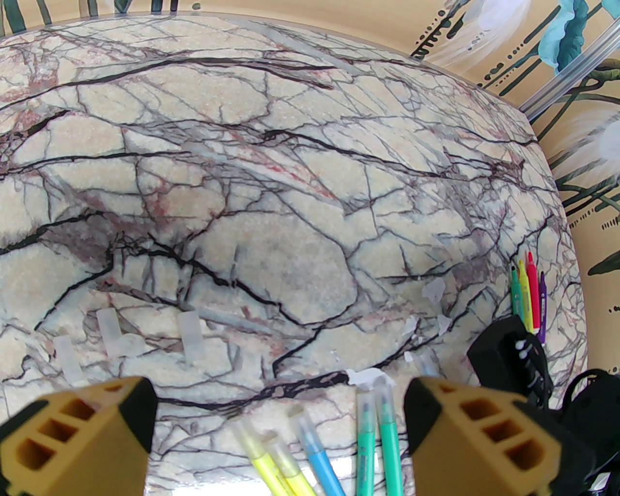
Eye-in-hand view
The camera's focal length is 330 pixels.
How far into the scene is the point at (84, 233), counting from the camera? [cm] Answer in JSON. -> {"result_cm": 22.0}
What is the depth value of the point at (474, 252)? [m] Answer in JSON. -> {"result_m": 0.335}
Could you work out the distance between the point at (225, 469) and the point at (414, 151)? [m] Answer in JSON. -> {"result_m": 0.381}
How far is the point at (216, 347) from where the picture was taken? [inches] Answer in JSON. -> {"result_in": 8.9}
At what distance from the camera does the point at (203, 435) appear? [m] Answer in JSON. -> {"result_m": 0.199}
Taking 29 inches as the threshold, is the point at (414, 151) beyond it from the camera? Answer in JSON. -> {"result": false}
